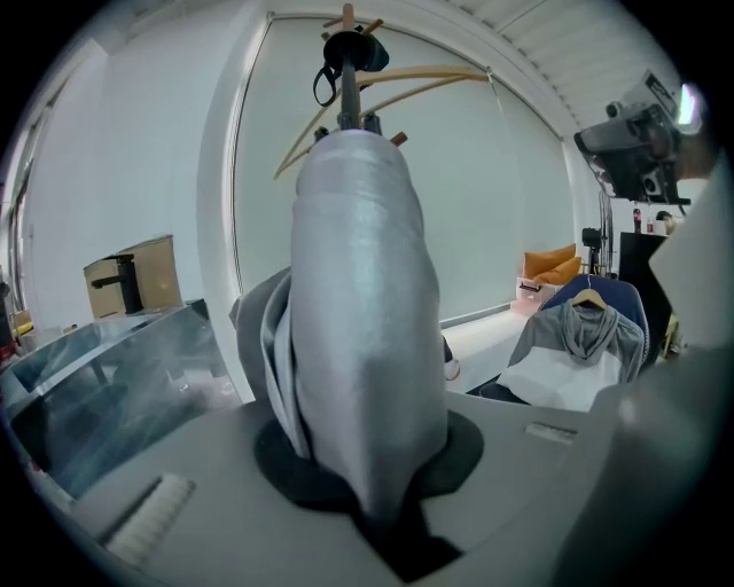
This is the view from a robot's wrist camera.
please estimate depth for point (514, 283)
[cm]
108.1 centimetres

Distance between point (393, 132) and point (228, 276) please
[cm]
94.1 centimetres

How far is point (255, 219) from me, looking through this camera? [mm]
566 millimetres

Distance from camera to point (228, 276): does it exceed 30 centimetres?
yes

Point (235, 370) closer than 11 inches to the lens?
no

